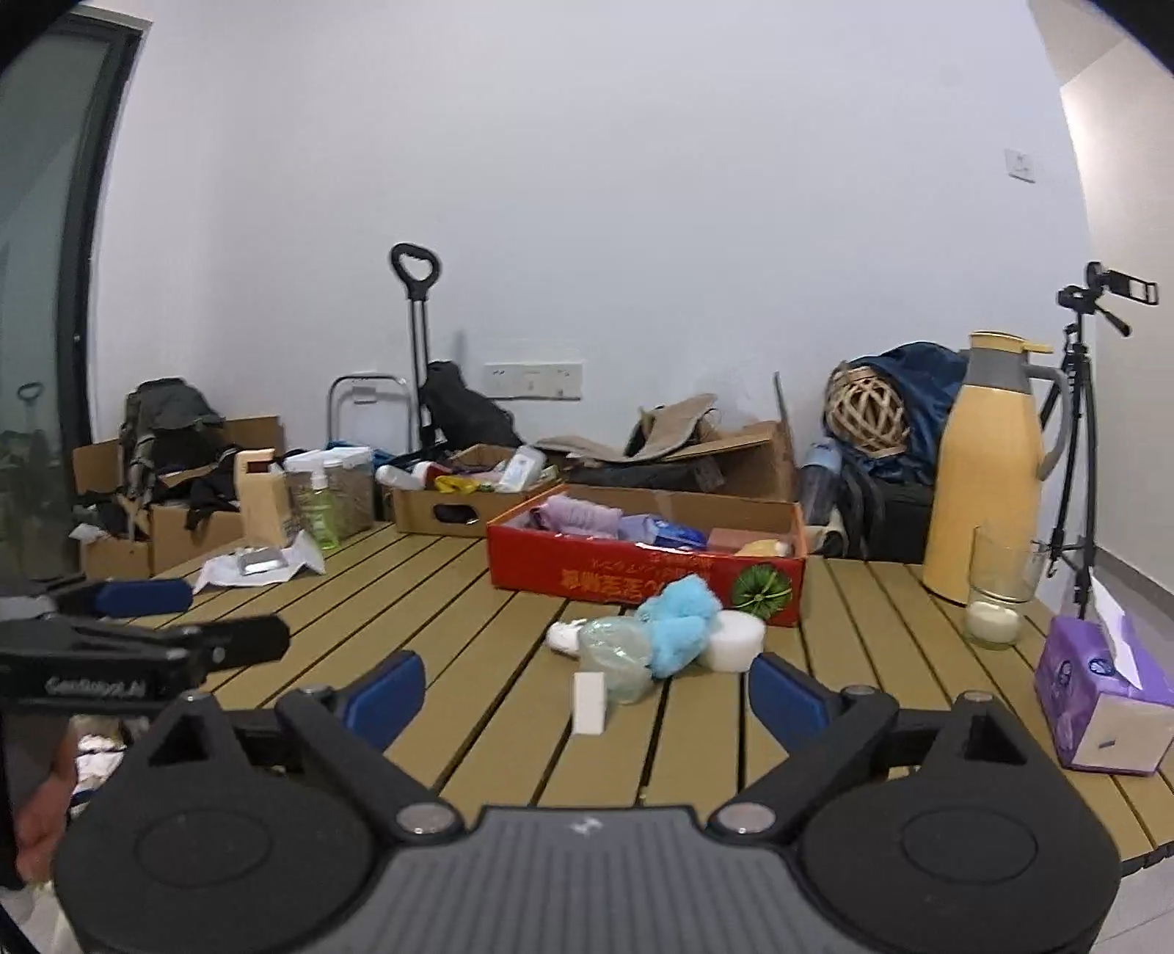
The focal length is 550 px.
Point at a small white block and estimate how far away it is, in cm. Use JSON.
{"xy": [589, 703], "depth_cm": 35.6}
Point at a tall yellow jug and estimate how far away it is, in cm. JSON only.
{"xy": [991, 470], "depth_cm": 46.5}
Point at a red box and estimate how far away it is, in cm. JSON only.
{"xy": [646, 577], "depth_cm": 52.1}
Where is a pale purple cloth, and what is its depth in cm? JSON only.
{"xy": [580, 514], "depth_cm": 62.3}
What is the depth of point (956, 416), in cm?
50.9
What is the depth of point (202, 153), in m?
1.275
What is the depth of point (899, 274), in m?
1.007
